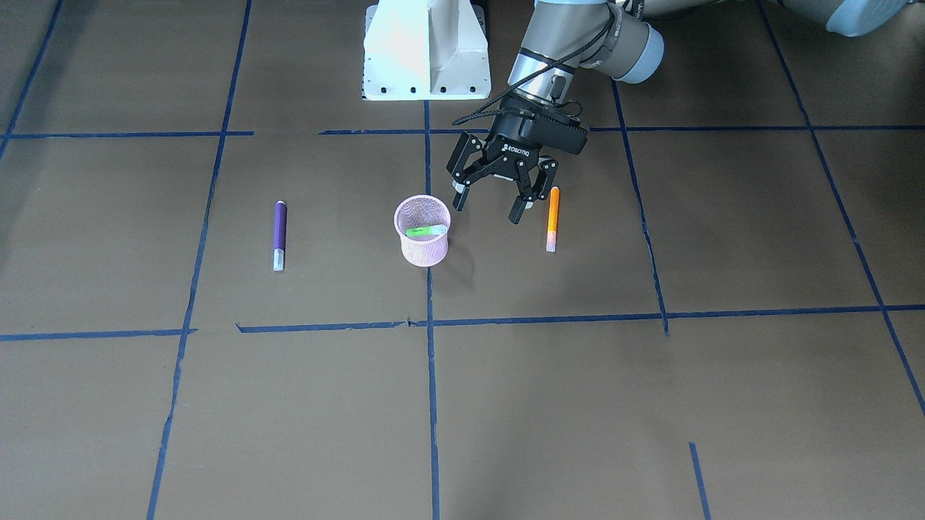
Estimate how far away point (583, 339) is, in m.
0.839
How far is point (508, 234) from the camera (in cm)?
91.2
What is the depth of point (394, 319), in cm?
83.3
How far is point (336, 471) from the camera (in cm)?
73.3
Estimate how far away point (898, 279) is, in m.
0.909
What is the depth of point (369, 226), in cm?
90.6
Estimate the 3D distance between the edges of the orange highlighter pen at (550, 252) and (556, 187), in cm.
13.1
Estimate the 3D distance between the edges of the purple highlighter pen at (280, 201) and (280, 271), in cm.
13.4
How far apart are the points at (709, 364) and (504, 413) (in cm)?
35.2
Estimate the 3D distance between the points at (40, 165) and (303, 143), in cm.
47.6
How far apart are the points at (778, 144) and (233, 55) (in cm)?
115.1
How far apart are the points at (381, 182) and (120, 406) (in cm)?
55.3
